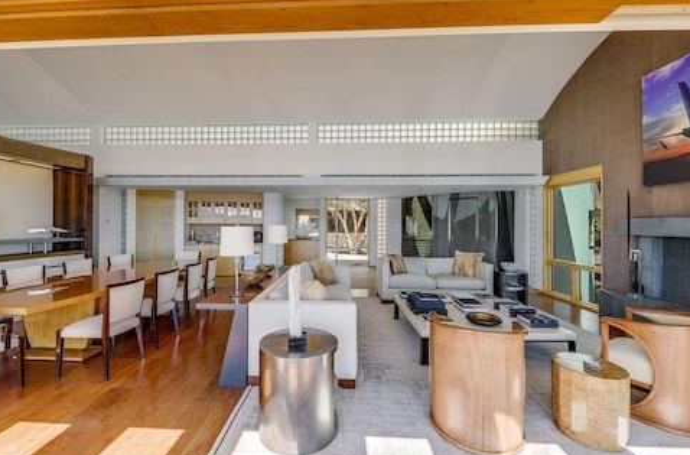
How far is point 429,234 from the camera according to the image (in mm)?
8457

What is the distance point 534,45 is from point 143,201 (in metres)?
8.23

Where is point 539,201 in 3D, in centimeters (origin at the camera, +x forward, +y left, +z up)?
(688, -373, 51)

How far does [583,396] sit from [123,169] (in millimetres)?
7630

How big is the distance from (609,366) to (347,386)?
1773mm

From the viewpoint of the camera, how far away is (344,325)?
2.84m

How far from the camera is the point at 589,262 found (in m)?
5.77

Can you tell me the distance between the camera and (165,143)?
22.5 feet

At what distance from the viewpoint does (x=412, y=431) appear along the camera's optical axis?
2246mm

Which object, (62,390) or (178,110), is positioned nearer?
(62,390)

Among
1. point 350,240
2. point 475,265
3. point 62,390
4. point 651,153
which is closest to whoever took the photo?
point 62,390

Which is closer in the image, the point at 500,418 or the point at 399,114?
the point at 500,418

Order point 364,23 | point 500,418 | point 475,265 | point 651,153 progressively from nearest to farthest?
point 364,23 → point 500,418 → point 651,153 → point 475,265

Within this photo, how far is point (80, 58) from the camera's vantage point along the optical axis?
542cm

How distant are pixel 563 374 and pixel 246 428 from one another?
202 cm

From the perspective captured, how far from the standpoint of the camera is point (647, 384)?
7.83 ft

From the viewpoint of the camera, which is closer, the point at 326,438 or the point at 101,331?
the point at 326,438

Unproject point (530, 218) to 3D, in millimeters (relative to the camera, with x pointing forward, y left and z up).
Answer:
(6977, -3608, 178)

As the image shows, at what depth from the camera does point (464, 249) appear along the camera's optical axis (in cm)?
781

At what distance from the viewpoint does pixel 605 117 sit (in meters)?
5.29

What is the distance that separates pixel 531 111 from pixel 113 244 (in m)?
8.76

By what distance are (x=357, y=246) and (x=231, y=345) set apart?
7220 mm

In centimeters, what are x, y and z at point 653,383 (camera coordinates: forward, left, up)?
(235, -198, -101)
